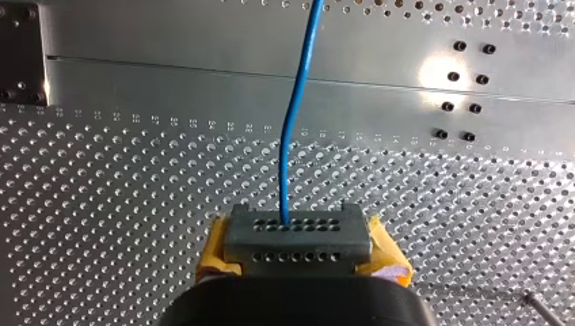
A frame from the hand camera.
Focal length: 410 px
Question: Find the real distance, not the image one, between the spot at pixel x=281, y=30 and the spot at pixel x=446, y=87. Round it.
Answer: 18 centimetres

Question: From the camera, how far is the spot at pixel x=4, y=79? Round it.
Answer: 42 centimetres

Question: Next, the distance between the spot at pixel x=133, y=280 and the spot at pixel x=296, y=127. Round it.
Answer: 27 centimetres

